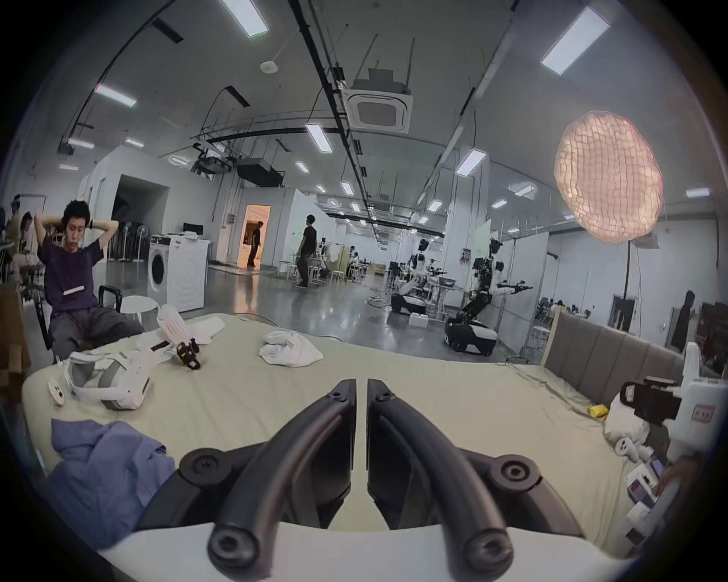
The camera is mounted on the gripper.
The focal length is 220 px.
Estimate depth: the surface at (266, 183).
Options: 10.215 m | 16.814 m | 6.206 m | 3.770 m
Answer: 6.206 m
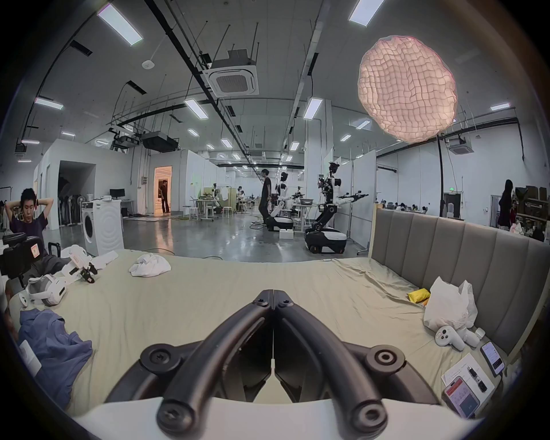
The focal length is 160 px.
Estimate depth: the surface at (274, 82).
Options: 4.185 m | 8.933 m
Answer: 4.185 m
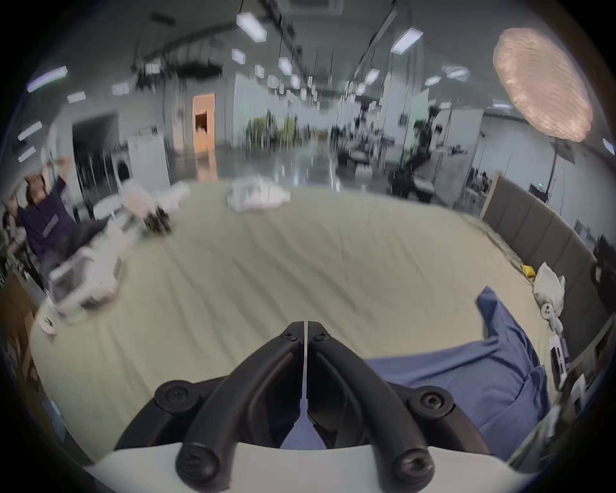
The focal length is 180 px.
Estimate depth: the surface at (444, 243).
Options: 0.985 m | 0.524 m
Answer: 0.524 m
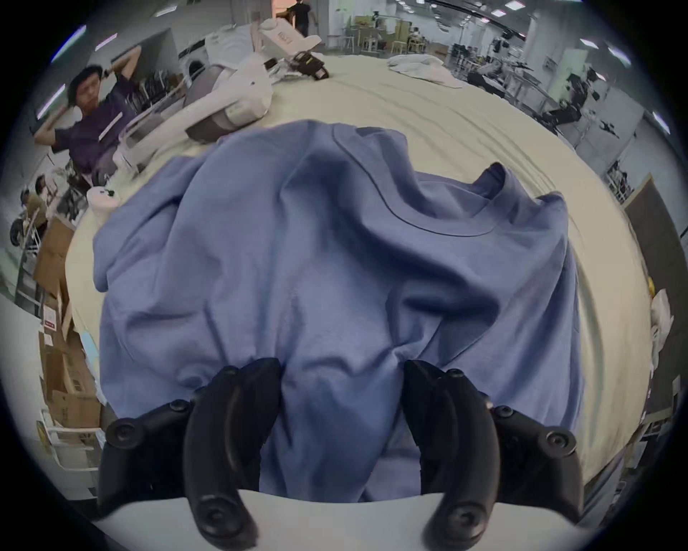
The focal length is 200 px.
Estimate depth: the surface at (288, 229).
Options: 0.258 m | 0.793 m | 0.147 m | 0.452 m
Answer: 0.147 m
